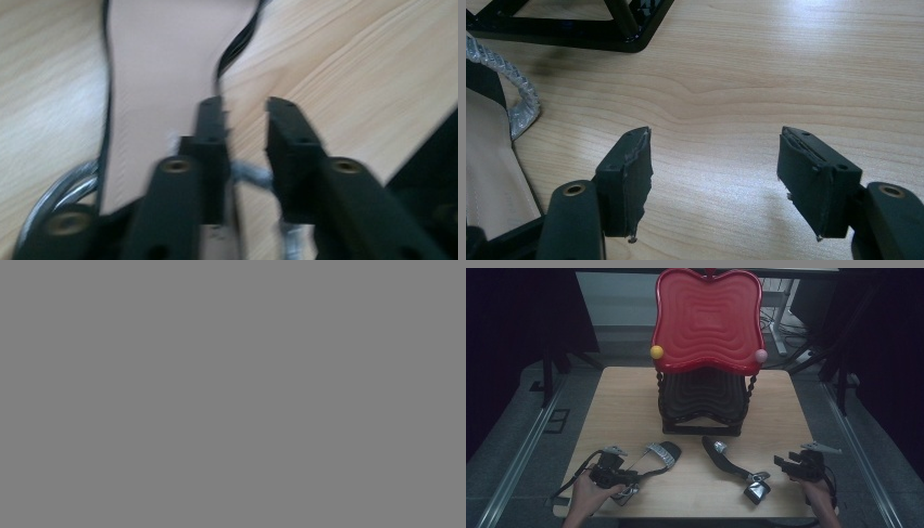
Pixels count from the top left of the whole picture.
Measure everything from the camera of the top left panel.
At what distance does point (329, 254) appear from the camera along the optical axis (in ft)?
0.23

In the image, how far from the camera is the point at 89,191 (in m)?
0.14

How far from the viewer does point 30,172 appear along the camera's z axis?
0.13 m

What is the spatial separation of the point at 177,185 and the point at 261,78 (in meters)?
0.12

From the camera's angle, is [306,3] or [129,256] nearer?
[129,256]

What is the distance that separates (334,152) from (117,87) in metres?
0.14

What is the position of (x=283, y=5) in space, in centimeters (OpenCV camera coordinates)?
(3.6, -8.3, 19.6)

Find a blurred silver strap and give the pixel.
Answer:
(252,176)

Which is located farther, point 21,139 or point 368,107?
point 368,107

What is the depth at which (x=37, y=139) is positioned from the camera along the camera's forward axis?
137 mm

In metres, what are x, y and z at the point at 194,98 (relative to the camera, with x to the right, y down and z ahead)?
(-0.020, -0.017, 0.165)

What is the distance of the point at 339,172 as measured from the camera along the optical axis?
75 millimetres

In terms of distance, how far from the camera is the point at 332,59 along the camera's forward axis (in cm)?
20.2

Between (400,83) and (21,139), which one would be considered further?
(400,83)

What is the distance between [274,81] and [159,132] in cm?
7.8

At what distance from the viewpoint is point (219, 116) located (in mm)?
102

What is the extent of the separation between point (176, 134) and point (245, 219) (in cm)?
6.0

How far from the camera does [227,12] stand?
0.596 feet
